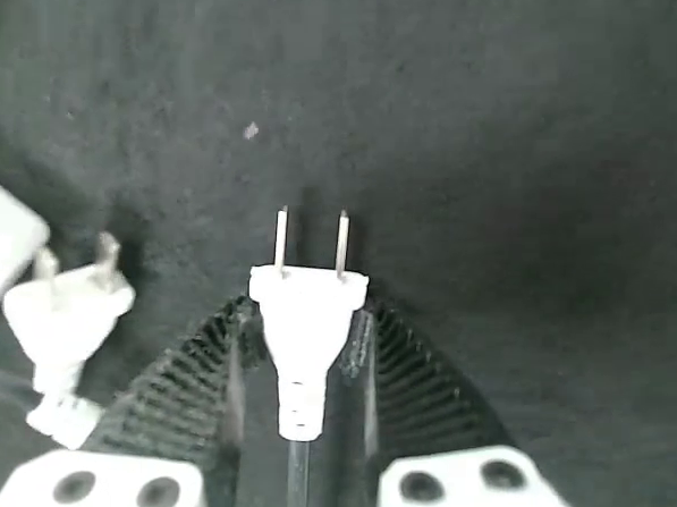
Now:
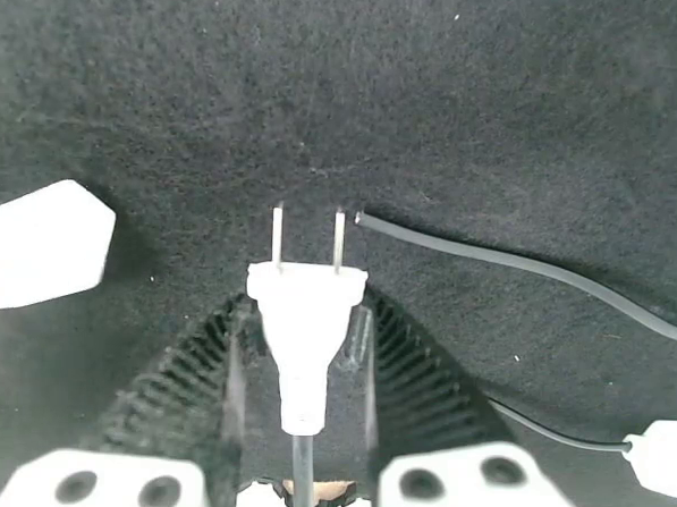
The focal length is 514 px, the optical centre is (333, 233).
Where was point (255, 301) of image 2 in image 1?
moved
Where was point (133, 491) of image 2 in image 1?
on the gripper
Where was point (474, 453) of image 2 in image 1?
on the gripper
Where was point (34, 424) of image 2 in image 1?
out of view
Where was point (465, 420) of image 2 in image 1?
on the gripper
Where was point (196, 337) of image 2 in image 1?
on the gripper
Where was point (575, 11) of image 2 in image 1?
out of view
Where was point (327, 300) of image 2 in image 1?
moved
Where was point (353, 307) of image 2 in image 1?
moved
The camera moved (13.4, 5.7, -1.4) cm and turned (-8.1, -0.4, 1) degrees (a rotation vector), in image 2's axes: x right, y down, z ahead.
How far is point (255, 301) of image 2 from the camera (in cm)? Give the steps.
Match in image 1: it moved, so can't triangulate
Depth ≈ 12.2 cm
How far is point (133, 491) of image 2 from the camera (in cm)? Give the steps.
Match in image 1: it moves with the camera, so can't triangulate
Depth ≈ 7.3 cm
